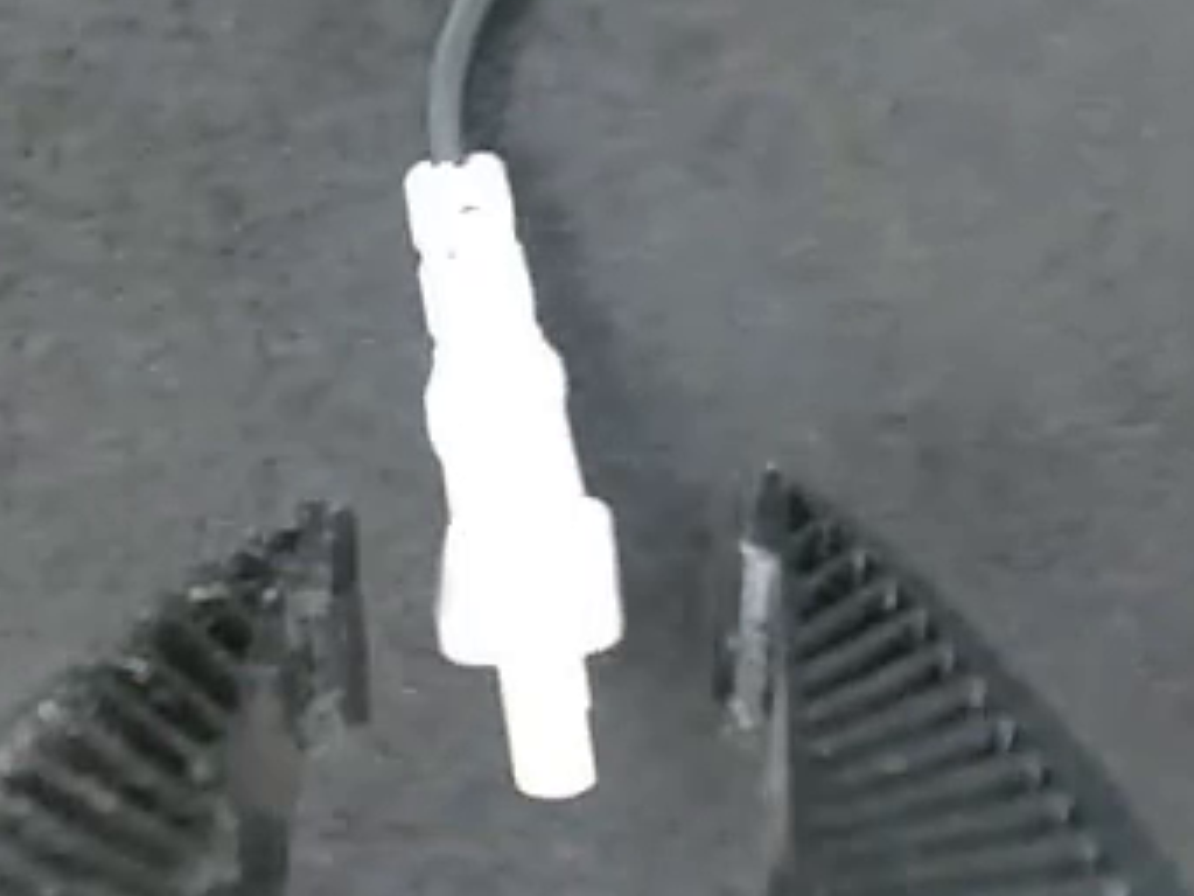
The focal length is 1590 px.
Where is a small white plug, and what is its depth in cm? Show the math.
Pixel: (526, 593)
Edge pixels: (496, 160), (542, 796)
Size in pixels = √((542 - 496)² + (796 - 160)²) = 638 px
Real size ≈ 5.4 cm
Depth = focal length × real size / size in pixels = 1590 × 5.4 / 638 = 13.5 cm
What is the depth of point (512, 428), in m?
0.132
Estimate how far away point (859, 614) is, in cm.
11.2
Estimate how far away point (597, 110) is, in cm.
13.3
